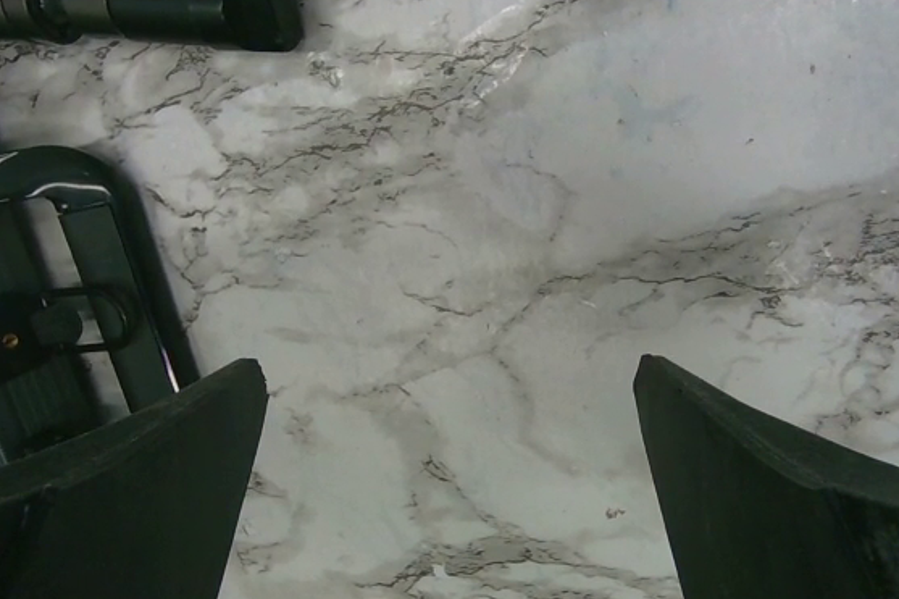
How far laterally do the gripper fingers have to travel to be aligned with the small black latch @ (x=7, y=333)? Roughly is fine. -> 17 cm left
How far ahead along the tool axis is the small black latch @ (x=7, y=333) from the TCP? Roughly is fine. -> 6 cm
